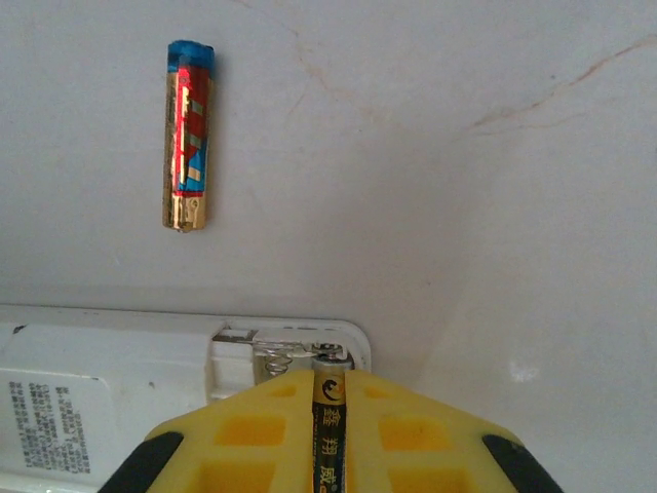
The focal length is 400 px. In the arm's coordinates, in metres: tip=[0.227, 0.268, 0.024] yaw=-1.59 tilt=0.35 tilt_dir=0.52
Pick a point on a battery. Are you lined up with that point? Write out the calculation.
Battery: pixel (190, 69)
Going straight down, the gripper lands at: (332, 390)
Error right in the picture ≈ -0.032 m
Error up in the picture ≈ 0.072 m
Picture right, in the arm's axes = (cos(yaw), sin(yaw)) = (cos(-1.59), sin(-1.59)) = (-0.019, -1.000)
Picture up, in the arm's axes = (-sin(yaw), cos(yaw)) = (1.000, -0.019)
Move = error right × picture right + error up × picture up = -0.032 × (-0.019, -1.000) + 0.072 × (1.000, -0.019) = (0.073, 0.031) m
Goal = tip + move = (0.227, 0.268) + (0.073, 0.031) = (0.300, 0.299) m
Length of the move = √(0.073² + 0.031²) = 0.079 m
Lined up (within 0.02 m)? 0.079 ≥ 0.02, so no
